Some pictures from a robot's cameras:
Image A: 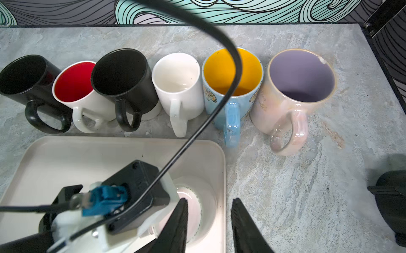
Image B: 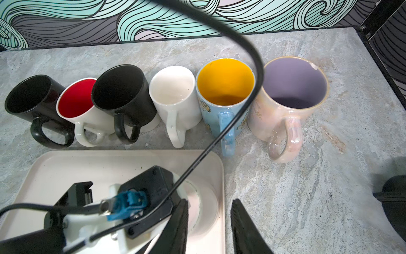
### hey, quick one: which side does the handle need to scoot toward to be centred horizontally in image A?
Left.

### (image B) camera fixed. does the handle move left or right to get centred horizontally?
Right.

